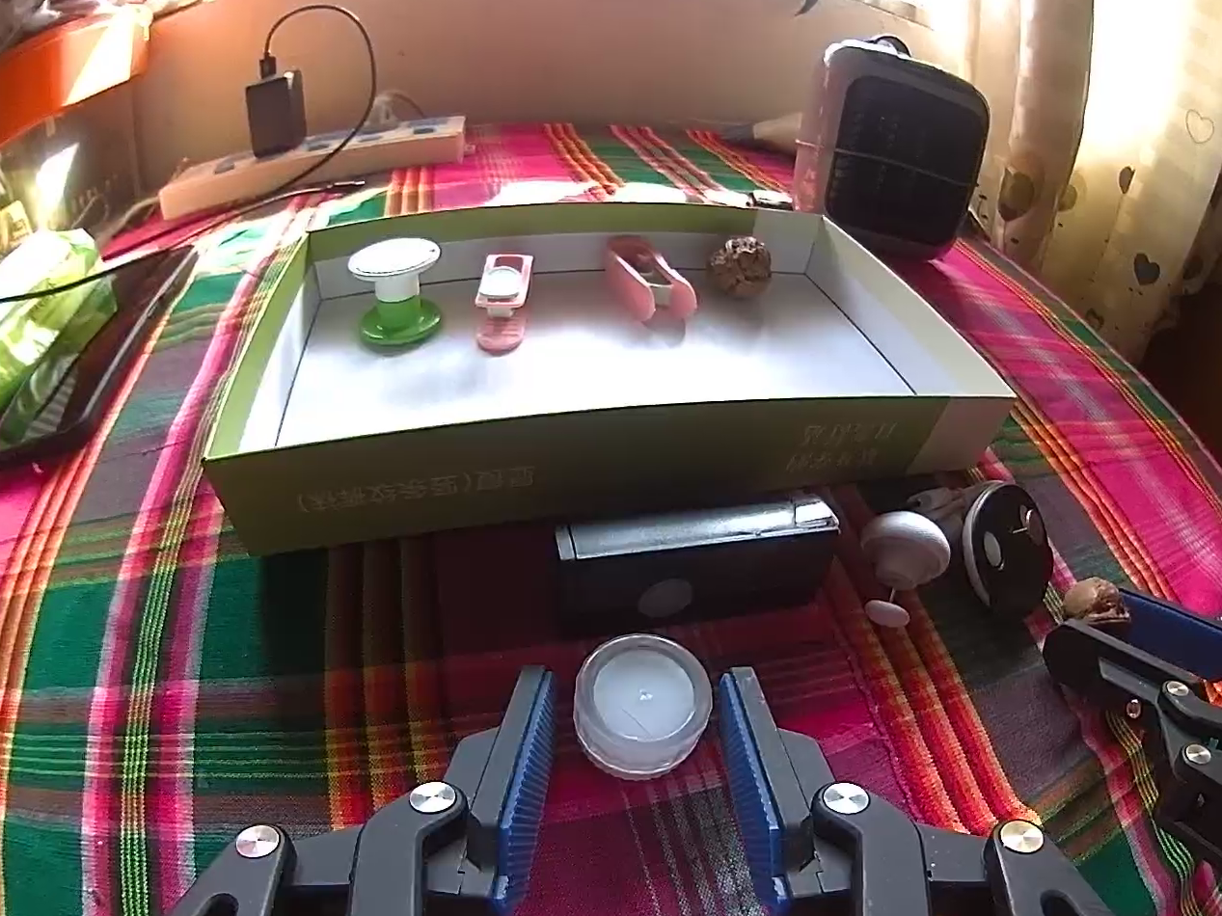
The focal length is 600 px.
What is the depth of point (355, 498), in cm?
13.2
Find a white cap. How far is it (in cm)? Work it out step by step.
Position in the image: (639, 694)
Edge pixels: (642, 634), (642, 778)
Apparent size = 778 − 634 = 144 px
Real size ≈ 2.9 cm
Depth = focal length × real size ÷ apparent size = 600 × 2.9 ÷ 144 = 12.1 cm
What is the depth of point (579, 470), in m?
0.143
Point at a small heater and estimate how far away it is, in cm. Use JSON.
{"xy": [891, 137], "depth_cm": 25.9}
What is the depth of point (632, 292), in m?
0.220
